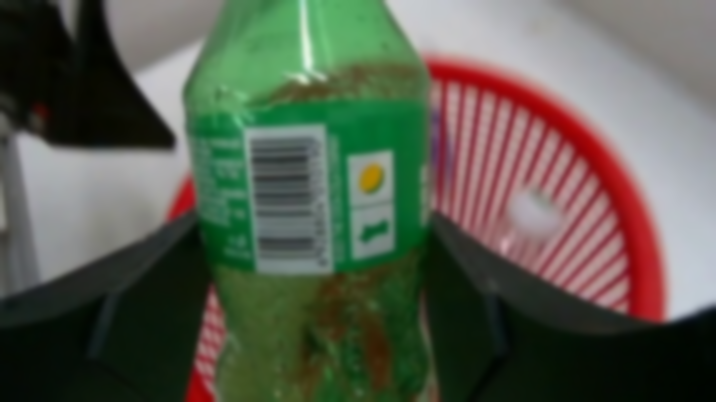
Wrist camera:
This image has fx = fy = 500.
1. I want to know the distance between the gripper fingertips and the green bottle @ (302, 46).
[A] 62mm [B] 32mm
[A]
